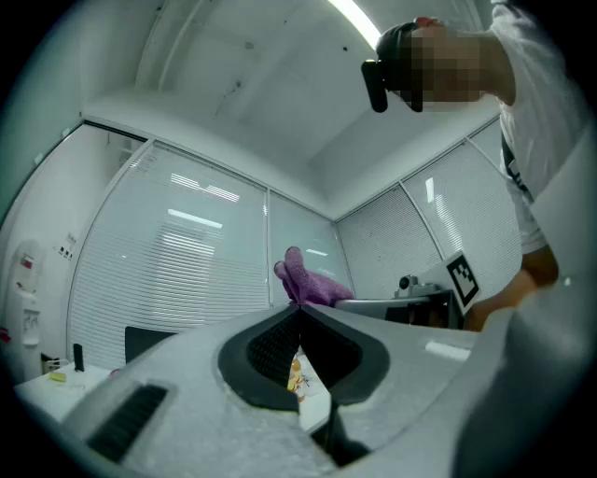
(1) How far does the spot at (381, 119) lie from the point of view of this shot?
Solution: 1.82m
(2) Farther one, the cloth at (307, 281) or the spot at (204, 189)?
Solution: the spot at (204, 189)
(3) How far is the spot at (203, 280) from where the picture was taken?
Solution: 0.76m
